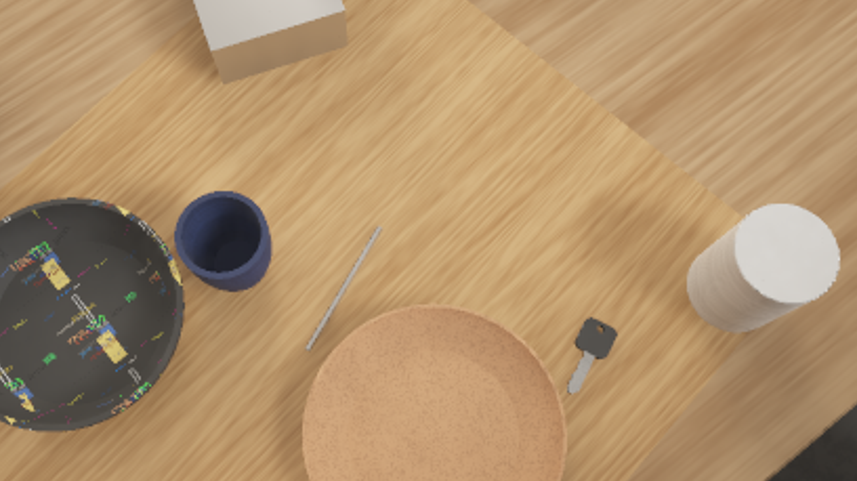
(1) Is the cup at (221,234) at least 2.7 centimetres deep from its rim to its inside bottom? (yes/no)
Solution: yes
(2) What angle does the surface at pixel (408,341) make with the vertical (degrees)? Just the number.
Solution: 65
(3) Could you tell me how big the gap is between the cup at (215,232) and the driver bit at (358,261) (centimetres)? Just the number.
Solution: 3.8
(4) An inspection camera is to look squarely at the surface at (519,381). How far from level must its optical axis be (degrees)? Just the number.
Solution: 63
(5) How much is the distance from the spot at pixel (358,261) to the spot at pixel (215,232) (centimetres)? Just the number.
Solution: 7.8
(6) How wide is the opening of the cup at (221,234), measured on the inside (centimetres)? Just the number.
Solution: 3.9
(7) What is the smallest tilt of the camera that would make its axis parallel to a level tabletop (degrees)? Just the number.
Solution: 71
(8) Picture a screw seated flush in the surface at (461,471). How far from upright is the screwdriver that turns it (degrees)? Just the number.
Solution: 0
